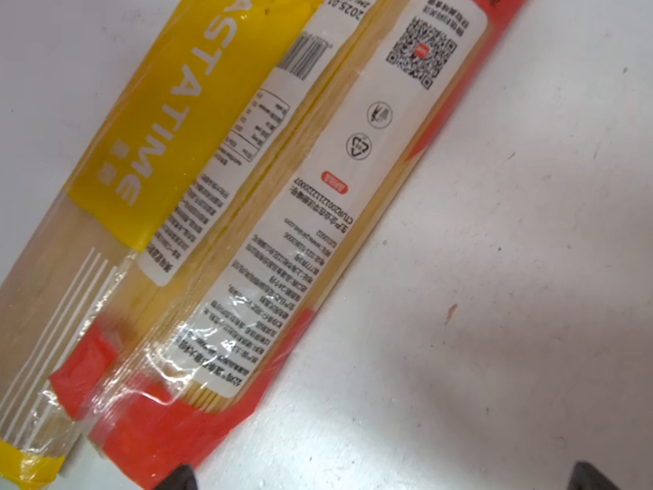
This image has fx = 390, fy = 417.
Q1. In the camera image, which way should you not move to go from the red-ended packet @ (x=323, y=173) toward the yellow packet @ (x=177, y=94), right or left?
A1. Right.

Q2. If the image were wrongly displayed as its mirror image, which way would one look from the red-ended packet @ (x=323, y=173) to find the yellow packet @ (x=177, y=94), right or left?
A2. Right.

